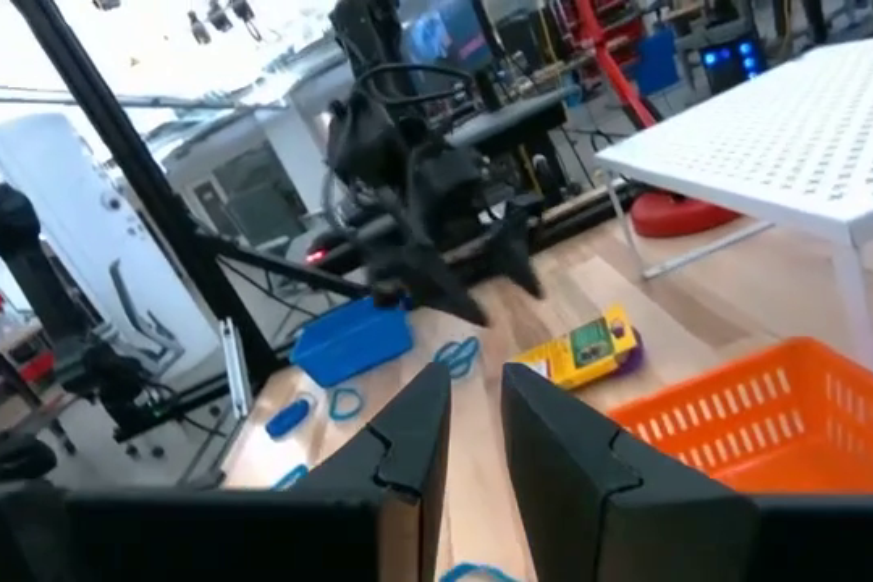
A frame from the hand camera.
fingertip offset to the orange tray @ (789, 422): 7 inches to the right; 4 inches down; 6 inches forward
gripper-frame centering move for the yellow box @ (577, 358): 4 inches to the right; 6 inches down
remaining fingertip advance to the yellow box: 11 inches
